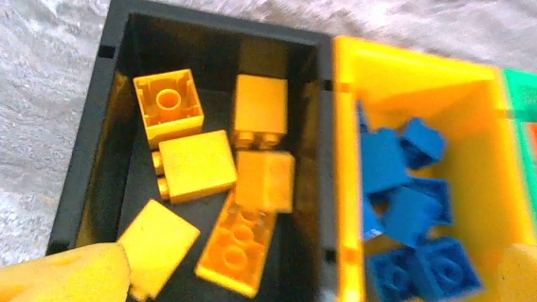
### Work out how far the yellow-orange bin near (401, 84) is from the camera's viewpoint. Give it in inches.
It's 10.0 in away.

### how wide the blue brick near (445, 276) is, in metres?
Around 0.038 m, I'd say.

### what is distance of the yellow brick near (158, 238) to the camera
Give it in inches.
It's 7.6 in away.

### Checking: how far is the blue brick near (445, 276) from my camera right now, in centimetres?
It's 22.4 cm away.

